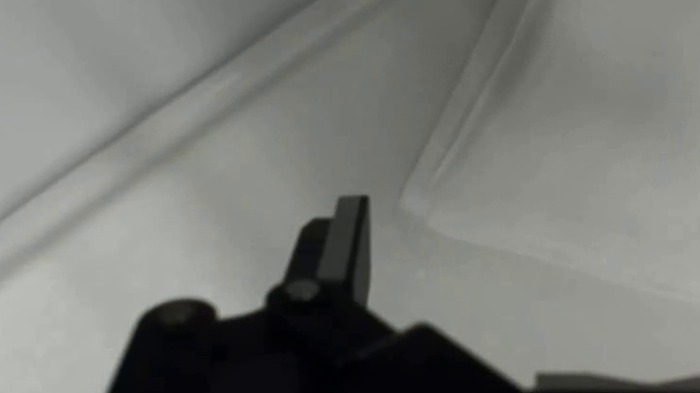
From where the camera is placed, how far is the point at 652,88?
9.62 inches

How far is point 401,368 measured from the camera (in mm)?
94

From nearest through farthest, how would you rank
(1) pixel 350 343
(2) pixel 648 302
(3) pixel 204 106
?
(1) pixel 350 343 → (3) pixel 204 106 → (2) pixel 648 302

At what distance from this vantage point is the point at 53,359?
276mm

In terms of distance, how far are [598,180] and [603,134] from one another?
0.68 inches

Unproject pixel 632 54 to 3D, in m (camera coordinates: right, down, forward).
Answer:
(0.103, -0.051, 0.242)

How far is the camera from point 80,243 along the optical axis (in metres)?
0.265

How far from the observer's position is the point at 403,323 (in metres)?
0.269

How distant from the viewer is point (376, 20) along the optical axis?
9.64 inches

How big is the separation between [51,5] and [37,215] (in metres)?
0.071

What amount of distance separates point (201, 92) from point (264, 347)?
139 millimetres

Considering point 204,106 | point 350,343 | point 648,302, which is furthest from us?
point 648,302

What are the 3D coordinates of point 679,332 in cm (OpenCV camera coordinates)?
(13.0, 5.4, 26.8)

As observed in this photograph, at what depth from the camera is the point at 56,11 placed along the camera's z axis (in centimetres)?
24.6

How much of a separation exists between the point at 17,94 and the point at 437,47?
5.78 inches

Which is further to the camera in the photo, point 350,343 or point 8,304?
point 8,304

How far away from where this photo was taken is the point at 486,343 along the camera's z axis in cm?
27.0

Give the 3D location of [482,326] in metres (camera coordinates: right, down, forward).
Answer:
(0.051, 0.050, 0.269)

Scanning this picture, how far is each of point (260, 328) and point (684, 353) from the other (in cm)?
21.4

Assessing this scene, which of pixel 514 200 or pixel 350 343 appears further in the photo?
pixel 514 200

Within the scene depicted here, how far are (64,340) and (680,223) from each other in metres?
0.233

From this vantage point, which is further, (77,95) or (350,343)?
(77,95)

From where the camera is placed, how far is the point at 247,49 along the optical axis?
234mm
